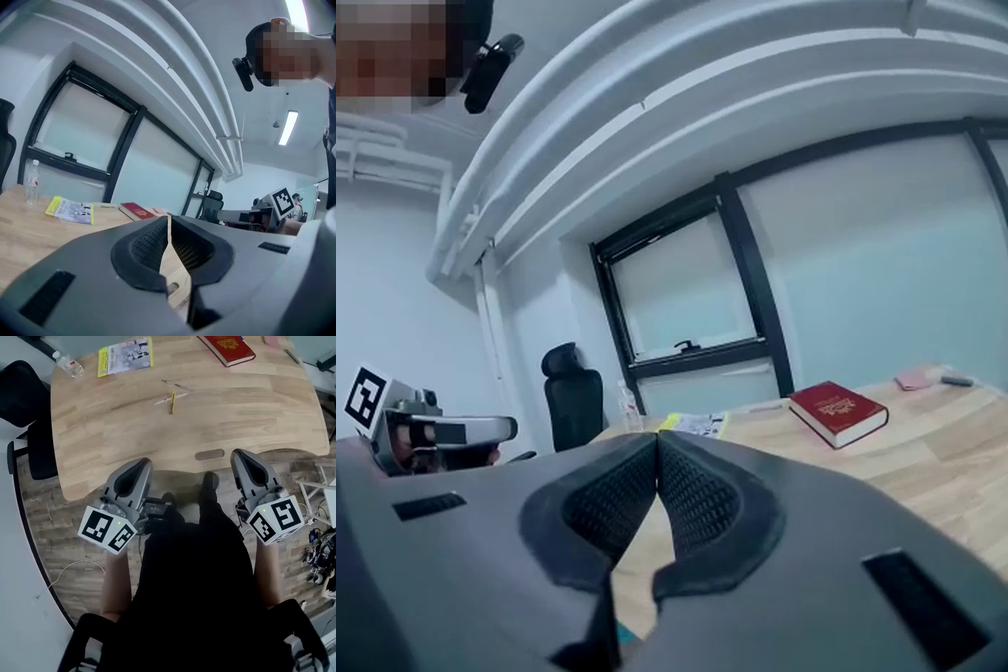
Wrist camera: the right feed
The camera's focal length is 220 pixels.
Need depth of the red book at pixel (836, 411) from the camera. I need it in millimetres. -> 503 millimetres
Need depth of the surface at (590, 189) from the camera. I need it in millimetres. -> 1015 millimetres
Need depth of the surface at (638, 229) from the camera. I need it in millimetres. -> 1217 millimetres
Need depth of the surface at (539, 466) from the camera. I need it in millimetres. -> 61 millimetres
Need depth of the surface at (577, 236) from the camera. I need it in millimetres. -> 1189 millimetres
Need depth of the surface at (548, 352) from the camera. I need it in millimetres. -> 1206 millimetres
